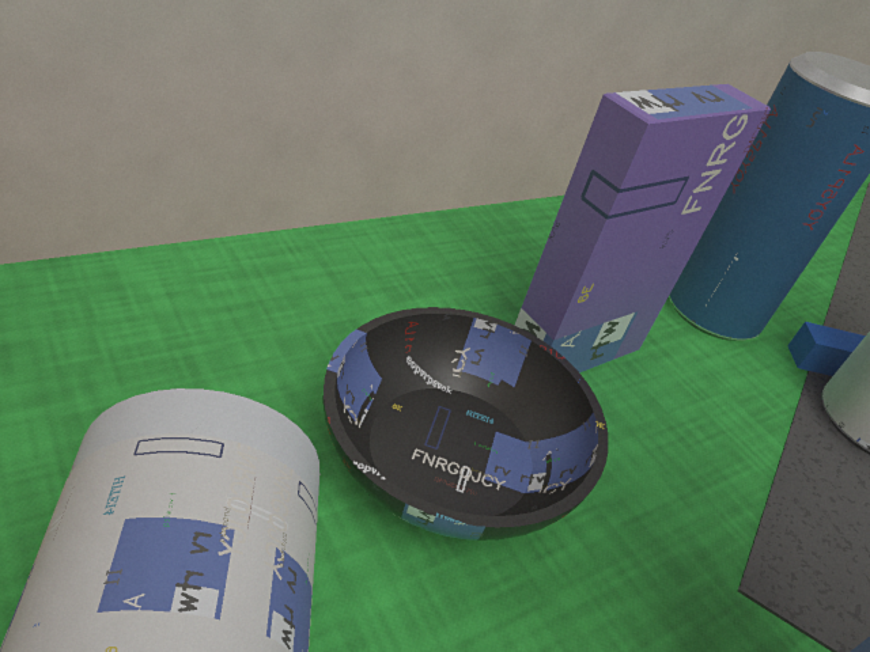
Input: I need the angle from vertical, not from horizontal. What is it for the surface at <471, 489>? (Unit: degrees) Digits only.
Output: 90
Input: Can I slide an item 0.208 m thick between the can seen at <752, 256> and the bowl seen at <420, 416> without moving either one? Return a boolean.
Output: False
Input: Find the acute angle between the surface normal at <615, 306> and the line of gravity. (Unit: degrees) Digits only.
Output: 90
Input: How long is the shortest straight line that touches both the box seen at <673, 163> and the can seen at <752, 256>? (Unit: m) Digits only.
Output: 0.041
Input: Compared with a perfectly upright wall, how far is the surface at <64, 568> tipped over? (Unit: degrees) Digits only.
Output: 53
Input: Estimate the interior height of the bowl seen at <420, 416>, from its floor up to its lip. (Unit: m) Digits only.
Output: 0.026
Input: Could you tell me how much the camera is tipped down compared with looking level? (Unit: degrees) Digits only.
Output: 39
